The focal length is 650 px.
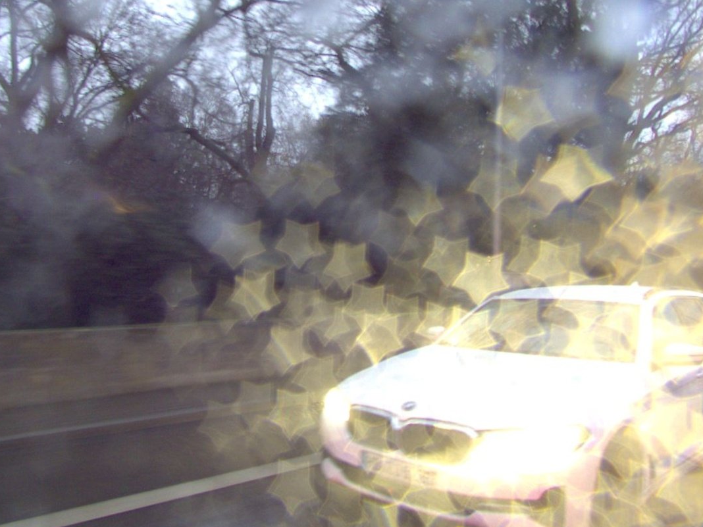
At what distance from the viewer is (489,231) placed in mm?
17988

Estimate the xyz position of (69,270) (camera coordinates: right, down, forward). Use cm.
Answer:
(-384, 9, 846)

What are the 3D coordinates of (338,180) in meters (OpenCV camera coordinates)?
(-0.26, -1.47, 12.18)

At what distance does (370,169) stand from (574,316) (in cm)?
730

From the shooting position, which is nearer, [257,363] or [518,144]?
[257,363]

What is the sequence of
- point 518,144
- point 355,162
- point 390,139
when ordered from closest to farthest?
1. point 355,162
2. point 390,139
3. point 518,144

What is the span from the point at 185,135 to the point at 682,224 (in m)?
17.7

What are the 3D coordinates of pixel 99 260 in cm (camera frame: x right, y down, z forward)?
(-343, -5, 851)

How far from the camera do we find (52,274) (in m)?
8.42

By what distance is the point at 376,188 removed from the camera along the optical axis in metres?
12.6

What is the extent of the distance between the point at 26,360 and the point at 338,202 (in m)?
7.09

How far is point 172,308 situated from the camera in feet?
30.3

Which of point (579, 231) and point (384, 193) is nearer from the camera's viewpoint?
point (384, 193)

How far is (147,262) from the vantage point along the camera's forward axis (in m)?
8.76

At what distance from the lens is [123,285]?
8.65 meters

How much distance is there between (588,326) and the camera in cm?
693

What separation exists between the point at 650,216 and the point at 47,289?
74.0 feet

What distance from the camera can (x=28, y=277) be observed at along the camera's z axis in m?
8.42

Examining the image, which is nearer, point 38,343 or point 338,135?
point 38,343

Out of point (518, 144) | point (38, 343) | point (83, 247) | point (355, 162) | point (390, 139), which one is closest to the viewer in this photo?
point (38, 343)

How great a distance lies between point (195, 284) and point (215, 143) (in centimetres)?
1601

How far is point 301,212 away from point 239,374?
4.75 meters

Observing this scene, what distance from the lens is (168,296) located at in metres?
9.09
